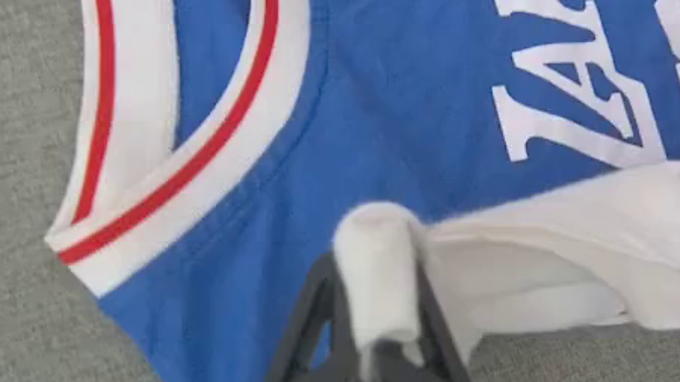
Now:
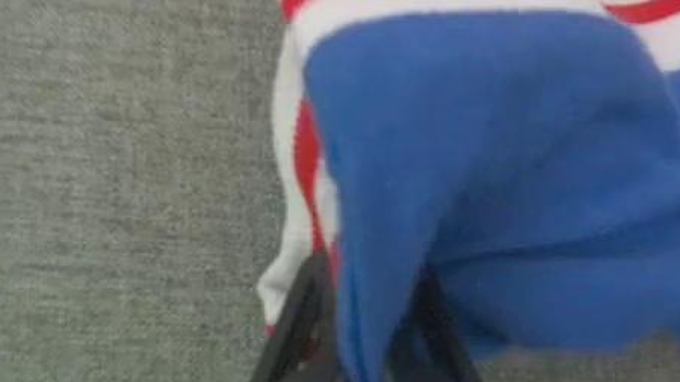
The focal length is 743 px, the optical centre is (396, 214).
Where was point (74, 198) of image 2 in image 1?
[47, 198]
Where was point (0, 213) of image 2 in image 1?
[10, 219]
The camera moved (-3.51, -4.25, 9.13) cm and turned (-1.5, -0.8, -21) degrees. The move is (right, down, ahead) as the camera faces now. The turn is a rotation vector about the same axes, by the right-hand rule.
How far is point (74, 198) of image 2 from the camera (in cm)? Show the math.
Match in image 1: (47, 198)
Lens distortion: small
Corrected for the turn = (47, 198) rotated by (1.5, 0.8, 21) degrees = (91, 57)
Shift in y = 57 - 198 = -141 px
Pixels from centre = 57 - 214 = -157 px
Depth = (focal length * move down - pixels from centre * move ahead) / shift = (743 * (-4.25) - (-157) * 9.13) / (-141) = (-3157.75 - (-1433.41)) / (-141) = -1724.34 / (-141) = 12.2 cm
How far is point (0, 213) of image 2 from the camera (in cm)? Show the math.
Match in image 1: (10, 219)
Lens distortion: small
Corrected for the turn = (10, 219) rotated by (1.5, 0.8, 21) degrees = (49, 64)
Shift in y = 64 - 213 = -149 px
Pixels from centre = 64 - 214 = -150 px
Depth = (focal length * move down - pixels from centre * move ahead) / shift = (743 * (-4.25) - (-150) * 9.13) / (-149) = (-3157.75 - (-1369.5)) / (-149) = -1788.25 / (-149) = 12.0 cm
